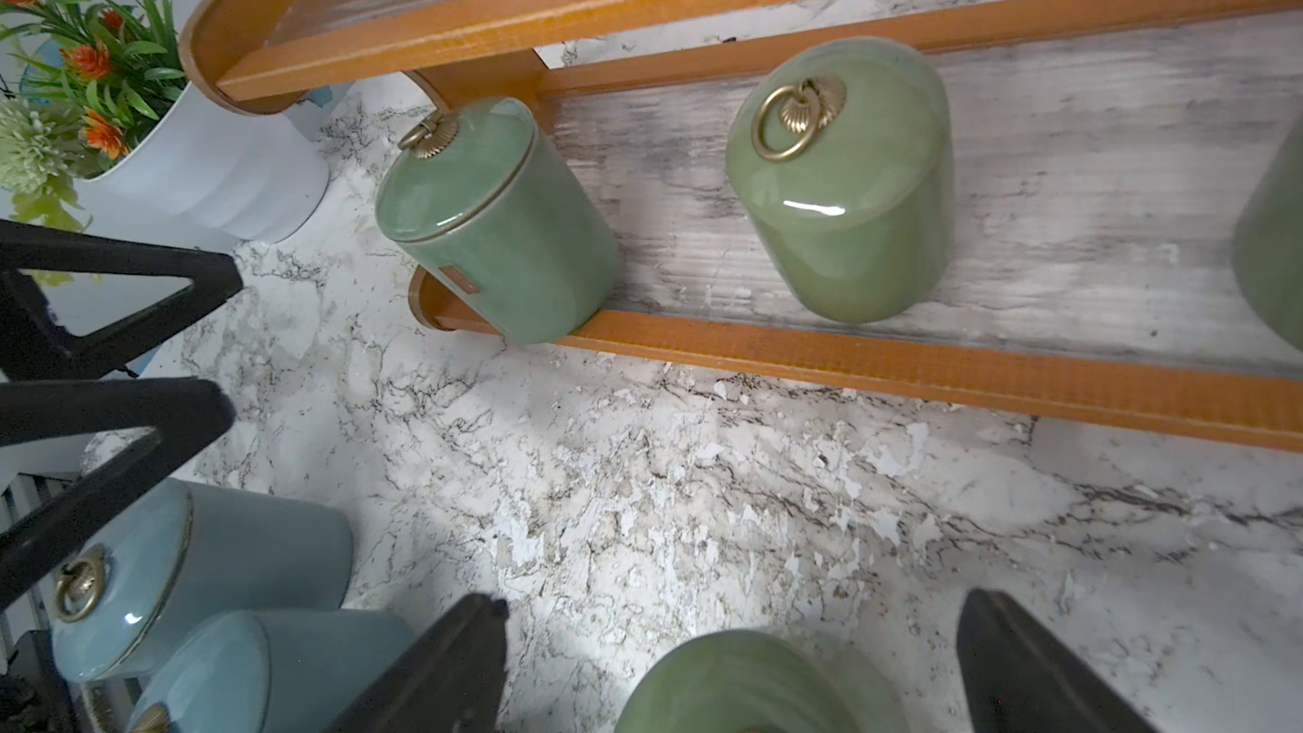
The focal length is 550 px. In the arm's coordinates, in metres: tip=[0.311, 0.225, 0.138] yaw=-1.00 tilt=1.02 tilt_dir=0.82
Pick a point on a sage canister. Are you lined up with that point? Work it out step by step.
Sage canister: at (745, 713)
Spot straight below the gripper: (849, 637)
Offset right in the image ~ -0.008 m
Offset up in the image ~ -0.015 m
Image right, in the arm's axes = (cos(yaw), sin(yaw)) = (cos(-1.00), sin(-1.00)) = (0.540, -0.841)
Image up, in the arm's axes = (-sin(yaw), cos(yaw)) = (0.841, 0.540)
Move = offset right * image right + offset up * image up = -0.008 * (0.540, -0.841) + (-0.015) * (0.841, 0.540) = (-0.017, -0.001) m
Target = tip + move = (0.311, 0.225) + (-0.017, -0.001) = (0.294, 0.224) m
Length of the move = sqrt((-0.017)**2 + (-0.001)**2) = 0.017 m
Lined up (within 0.02 m)? 0.017 < 0.02, so yes
